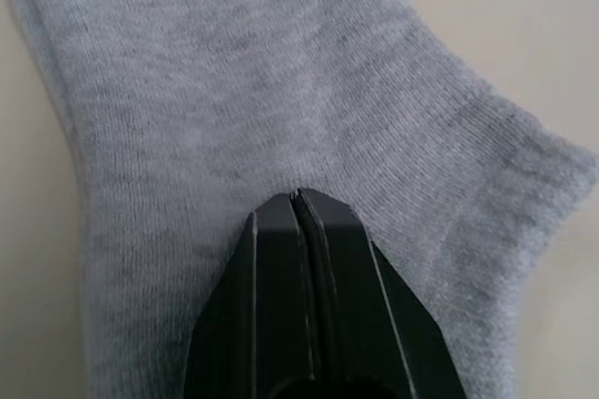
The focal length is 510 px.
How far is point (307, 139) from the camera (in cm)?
9.9
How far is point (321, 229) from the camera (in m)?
0.075
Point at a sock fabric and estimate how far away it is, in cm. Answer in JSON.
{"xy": [233, 53], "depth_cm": 10.6}
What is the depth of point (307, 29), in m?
0.106
